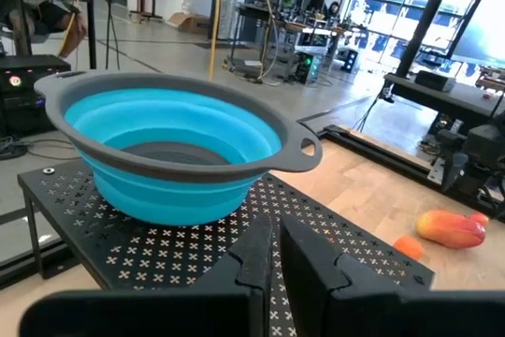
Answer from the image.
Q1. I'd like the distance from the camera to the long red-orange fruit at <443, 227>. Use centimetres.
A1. 53 centimetres.

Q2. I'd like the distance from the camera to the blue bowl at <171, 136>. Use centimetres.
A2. 34 centimetres.

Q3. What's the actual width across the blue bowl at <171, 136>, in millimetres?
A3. Around 167 millimetres across.

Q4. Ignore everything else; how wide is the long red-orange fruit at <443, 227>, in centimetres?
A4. Around 6 centimetres across.

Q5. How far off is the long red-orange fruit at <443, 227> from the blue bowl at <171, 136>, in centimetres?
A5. It comes to 49 centimetres.

